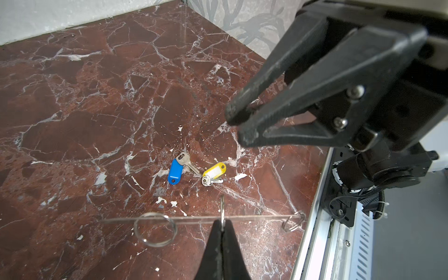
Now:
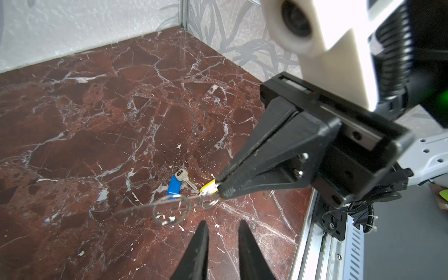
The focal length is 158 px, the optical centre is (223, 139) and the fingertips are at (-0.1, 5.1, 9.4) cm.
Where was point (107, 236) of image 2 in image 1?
[106, 220]
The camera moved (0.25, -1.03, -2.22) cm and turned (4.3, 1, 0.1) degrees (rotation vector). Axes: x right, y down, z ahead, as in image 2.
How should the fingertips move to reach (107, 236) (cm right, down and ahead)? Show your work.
Match in image 1: (106, 220)
Lens distortion: small
Without the rotation = (106, 220) rotated by (-4.3, -1, -0.1) degrees = (97, 237)
Parallax in x = 97 - 107 = -10 px
Pixels from centre = 97 - 223 = -126 px
Depth = (focal length * move right - pixels from centre * move ahead) / parallax = (158 * 0.25 - (-126) * (-2.22)) / (-10) = (39.5 - 279.72) / (-10) = -240.22 / (-10) = 24.0 cm
Right of the camera ≈ -17.7 cm
Down from the camera ≈ 13.8 cm
From the fingertips = (right, down, depth) - fingertips = (-17.7, 13.8, 24.0) - (-0.1, 5.1, 9.4) = (-17.6, 8.7, 14.6) cm
Between the fingers? no
